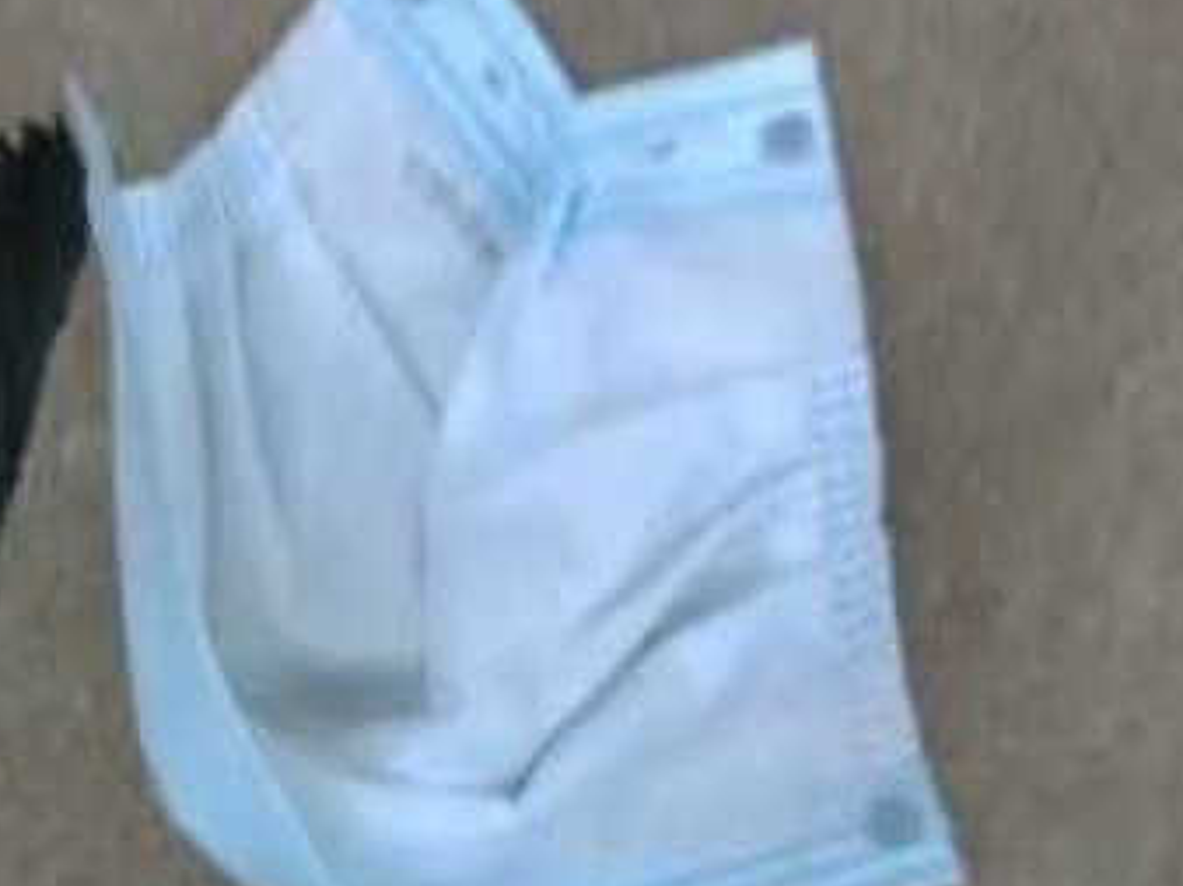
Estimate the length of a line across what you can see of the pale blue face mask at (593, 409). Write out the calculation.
Actual size ≈ 9.9 cm
Edges: (116, 492), (867, 362)
Size in pixels = √((867 - 116)² + (492 - 362)²) = 762 px
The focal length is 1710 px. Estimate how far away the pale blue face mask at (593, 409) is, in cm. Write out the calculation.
Distance = focal length × actual size / size in pixels = 1710 × 9.9 / 762 = 22.2 cm
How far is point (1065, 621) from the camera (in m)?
0.236
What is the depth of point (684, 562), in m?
0.221
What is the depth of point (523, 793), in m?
0.216
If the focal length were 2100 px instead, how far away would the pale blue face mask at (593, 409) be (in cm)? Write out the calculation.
Distance = focal length × actual size / size in pixels = 2100 × 9.9 / 762 = 27.3 cm
